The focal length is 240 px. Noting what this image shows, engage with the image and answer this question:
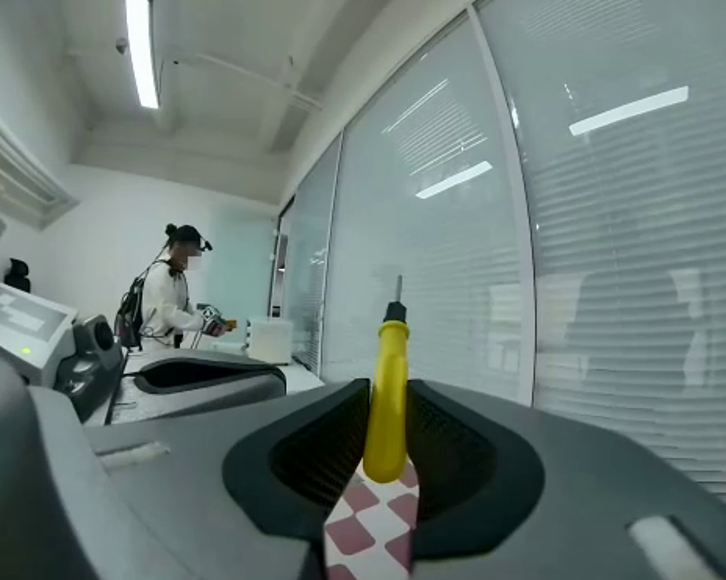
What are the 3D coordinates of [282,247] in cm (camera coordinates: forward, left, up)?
(282.2, 98.4, 50.0)

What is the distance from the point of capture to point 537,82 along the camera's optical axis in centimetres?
36.3

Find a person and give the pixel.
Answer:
(179, 299)

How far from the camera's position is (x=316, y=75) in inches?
72.47

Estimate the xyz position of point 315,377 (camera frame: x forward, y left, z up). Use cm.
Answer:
(120.4, 25.1, -45.1)

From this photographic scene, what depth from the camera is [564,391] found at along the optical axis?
13.33 inches

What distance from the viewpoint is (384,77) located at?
3.185 ft

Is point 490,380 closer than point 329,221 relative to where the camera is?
Yes

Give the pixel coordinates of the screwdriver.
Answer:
[387, 396]

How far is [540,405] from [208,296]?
10.049 feet

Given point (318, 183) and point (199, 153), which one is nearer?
point (318, 183)

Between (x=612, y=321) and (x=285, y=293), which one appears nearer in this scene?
(x=612, y=321)

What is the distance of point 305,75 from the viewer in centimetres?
184.2

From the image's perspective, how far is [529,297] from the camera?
0.412 meters

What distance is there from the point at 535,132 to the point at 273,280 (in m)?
2.886

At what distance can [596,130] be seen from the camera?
27.1 cm

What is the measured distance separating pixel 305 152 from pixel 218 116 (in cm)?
143.1

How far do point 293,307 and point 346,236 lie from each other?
88.8 centimetres

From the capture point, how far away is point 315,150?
1.818 metres
